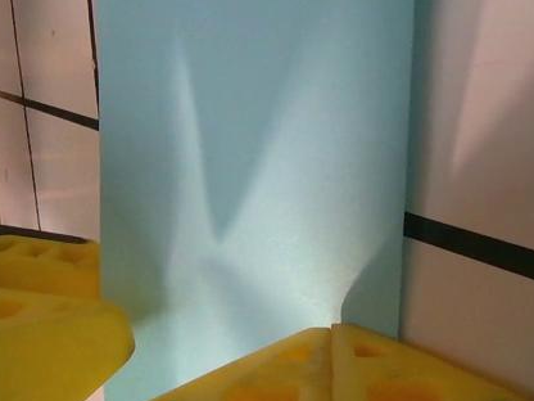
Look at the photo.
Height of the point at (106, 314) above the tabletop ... 2 cm
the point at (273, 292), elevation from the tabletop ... 0 cm
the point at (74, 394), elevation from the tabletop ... 3 cm
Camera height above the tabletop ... 6 cm
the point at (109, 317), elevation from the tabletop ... 2 cm
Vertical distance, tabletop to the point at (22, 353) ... 4 cm
